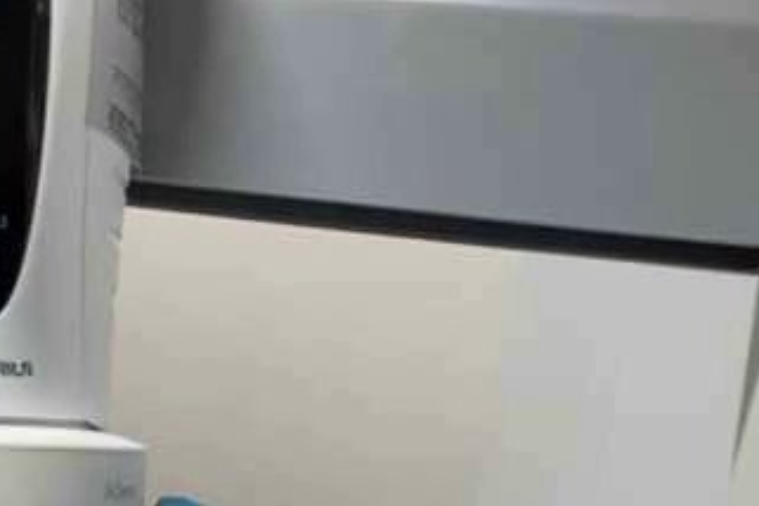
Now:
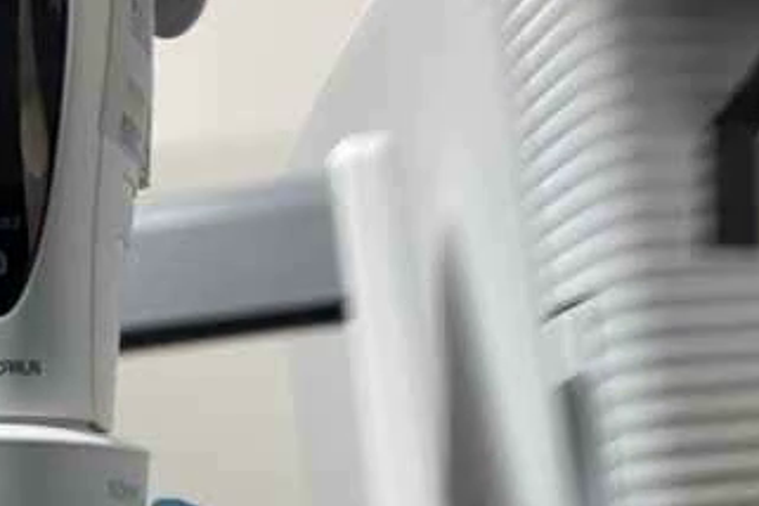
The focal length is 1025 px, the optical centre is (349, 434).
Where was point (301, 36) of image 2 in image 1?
out of view
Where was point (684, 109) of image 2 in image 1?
out of view
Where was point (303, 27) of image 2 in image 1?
out of view
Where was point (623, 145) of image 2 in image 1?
out of view
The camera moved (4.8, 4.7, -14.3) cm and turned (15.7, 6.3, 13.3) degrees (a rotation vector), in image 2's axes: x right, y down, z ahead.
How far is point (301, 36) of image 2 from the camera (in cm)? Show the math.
Same point in image 1: out of view, so can't triangulate
Estimated depth ≈ 101.8 cm
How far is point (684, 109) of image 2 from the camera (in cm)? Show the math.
Same point in image 1: out of view, so can't triangulate
Estimated depth ≈ 26.4 cm
